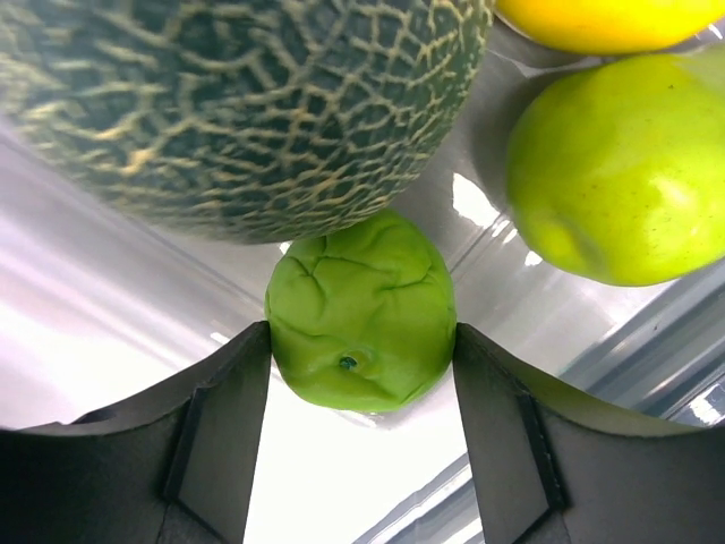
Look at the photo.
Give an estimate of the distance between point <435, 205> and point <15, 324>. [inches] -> 8.6
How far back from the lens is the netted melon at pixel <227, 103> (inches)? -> 2.4
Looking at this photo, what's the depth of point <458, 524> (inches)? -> 10.6
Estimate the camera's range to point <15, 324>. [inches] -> 8.9
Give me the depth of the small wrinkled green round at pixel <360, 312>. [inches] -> 4.9
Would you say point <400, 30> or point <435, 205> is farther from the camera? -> point <435, 205>
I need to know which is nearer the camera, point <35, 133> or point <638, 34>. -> point <35, 133>
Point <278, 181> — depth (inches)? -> 3.0
